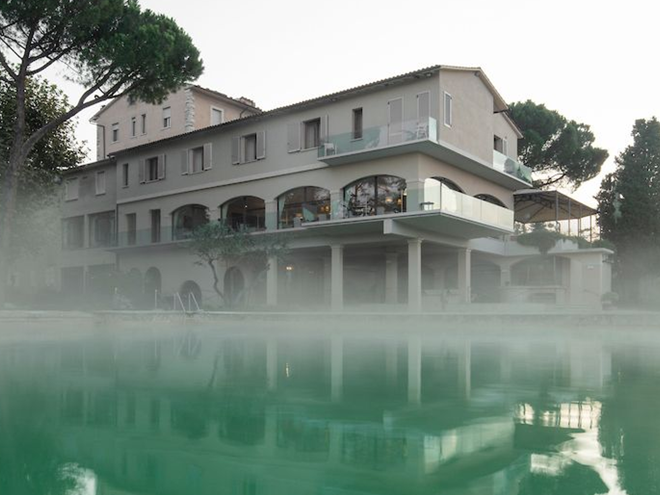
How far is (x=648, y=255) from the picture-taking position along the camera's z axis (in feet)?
127

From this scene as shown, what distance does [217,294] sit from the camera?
98.4 ft

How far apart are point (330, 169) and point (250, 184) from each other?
495 cm

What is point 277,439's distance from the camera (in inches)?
166

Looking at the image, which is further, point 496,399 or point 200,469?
point 496,399

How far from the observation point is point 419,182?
984 inches

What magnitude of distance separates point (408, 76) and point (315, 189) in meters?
6.77

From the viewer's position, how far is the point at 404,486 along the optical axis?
3.10 meters

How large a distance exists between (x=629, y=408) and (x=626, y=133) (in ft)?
135

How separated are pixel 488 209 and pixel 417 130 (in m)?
5.11

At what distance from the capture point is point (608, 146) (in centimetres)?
4254

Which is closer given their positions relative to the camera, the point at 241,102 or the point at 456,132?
the point at 456,132

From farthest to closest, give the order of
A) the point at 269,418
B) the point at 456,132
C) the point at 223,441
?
the point at 456,132, the point at 269,418, the point at 223,441

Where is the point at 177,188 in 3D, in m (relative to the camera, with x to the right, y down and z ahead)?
(-8.58, -3.28, 33.87)

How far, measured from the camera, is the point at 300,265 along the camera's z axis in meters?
31.6

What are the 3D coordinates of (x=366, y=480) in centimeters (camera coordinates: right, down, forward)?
(20, 127, 320)

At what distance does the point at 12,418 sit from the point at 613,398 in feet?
18.6

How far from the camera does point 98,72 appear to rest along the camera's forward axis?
24148mm

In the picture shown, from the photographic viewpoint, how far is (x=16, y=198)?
26.4m

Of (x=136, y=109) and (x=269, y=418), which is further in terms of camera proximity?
(x=136, y=109)

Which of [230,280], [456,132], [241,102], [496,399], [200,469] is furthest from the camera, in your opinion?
[241,102]

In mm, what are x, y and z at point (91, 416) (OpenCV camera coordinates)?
(-2038, 1439, 4988)

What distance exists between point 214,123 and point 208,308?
14.3 m
